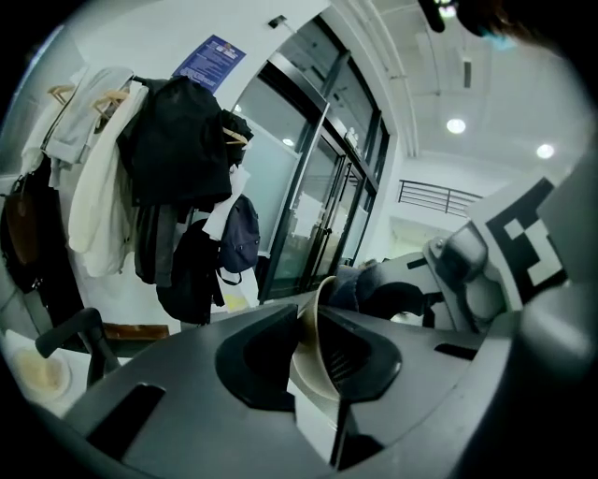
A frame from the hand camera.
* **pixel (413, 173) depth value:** 3.52 m
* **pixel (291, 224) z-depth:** 1.71 m
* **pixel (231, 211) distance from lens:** 0.58 m
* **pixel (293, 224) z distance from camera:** 1.72 m
